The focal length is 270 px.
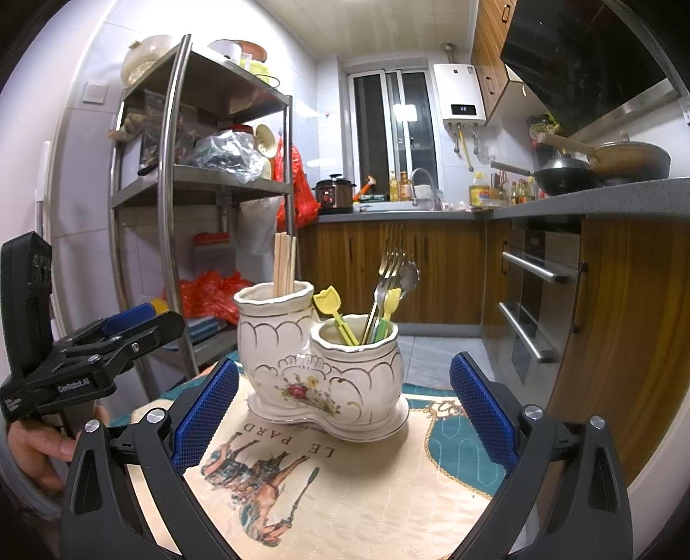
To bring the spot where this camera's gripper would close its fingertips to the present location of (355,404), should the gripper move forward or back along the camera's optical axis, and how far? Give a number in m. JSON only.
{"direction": "forward", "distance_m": 0.082}

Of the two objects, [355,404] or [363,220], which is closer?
[355,404]

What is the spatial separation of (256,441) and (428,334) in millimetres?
1535

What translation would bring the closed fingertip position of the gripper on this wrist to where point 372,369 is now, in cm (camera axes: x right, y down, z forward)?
(2.2, 3.4, 8.3)

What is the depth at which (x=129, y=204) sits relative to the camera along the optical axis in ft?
1.911

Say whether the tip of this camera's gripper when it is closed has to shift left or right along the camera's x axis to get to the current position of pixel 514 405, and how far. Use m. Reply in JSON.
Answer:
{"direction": "right", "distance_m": 0.058}

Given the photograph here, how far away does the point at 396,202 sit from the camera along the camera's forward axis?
6.689 ft

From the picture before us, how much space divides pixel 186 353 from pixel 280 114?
1.518 metres

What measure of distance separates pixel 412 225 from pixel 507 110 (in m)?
1.105

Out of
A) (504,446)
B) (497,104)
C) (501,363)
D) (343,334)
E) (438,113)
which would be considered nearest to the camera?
(504,446)

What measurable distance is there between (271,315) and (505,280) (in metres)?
1.093

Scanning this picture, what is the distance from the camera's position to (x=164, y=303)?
0.635m

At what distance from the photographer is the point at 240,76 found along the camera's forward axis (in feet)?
1.881

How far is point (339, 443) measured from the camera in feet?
0.786

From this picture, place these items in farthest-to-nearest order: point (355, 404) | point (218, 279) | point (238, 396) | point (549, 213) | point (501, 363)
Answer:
point (501, 363), point (218, 279), point (549, 213), point (238, 396), point (355, 404)

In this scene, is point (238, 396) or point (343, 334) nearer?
point (343, 334)

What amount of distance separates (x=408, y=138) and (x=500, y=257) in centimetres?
147.5

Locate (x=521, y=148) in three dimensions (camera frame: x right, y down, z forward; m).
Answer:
(1.253, -0.971, 1.400)

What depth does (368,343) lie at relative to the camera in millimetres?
257

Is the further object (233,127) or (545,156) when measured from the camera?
(545,156)

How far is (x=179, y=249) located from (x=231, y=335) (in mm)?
459

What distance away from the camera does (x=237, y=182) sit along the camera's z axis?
2.119 feet

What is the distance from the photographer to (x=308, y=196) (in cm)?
151.2

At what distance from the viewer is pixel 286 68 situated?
139.7 cm

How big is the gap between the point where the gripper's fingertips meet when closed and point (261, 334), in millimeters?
129

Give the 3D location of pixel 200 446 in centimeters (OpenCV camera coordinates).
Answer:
(-5.1, 5.8, 7.1)

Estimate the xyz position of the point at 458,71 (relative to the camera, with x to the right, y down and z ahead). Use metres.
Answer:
(0.895, -1.695, 1.448)
